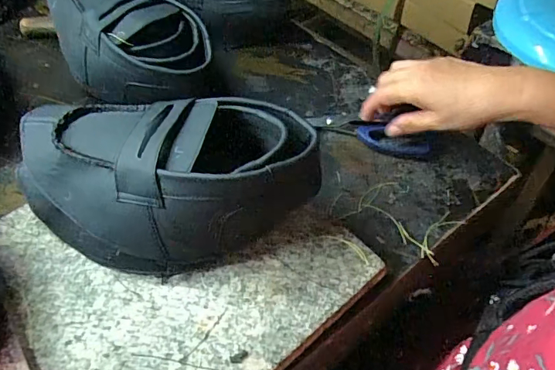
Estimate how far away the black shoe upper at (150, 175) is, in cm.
35.8
